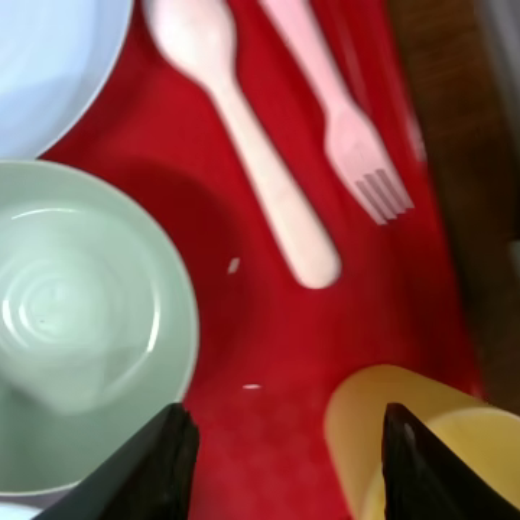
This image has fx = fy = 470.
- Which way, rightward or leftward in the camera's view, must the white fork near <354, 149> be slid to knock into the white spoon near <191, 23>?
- Leftward
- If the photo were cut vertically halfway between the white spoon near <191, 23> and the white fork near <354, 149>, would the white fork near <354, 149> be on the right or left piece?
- Right
